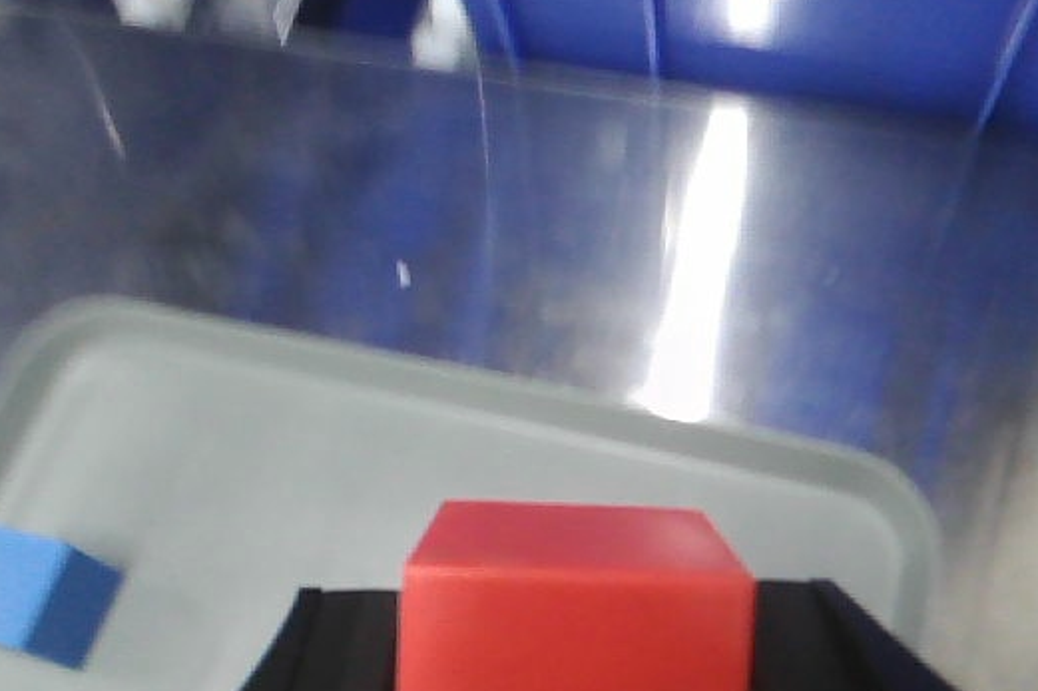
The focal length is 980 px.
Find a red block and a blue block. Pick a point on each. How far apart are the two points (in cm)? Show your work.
Red block: pixel (574, 678), depth: about 9.3 cm
Blue block: pixel (26, 592), depth: about 30.7 cm
Offset in the image plane: about 17.2 cm
Depth offset = 30.7 - 9.3 = 21.4 cm
Total distance = sqrt(offset in the image plane^2 + depth offset^2) = sqrt(17.2^2 + 21.4^2) = 27.5 cm
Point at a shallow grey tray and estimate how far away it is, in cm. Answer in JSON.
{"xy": [234, 462], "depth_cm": 35.7}
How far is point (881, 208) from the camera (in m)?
0.376
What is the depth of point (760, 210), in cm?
38.3
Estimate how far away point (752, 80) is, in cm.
39.6
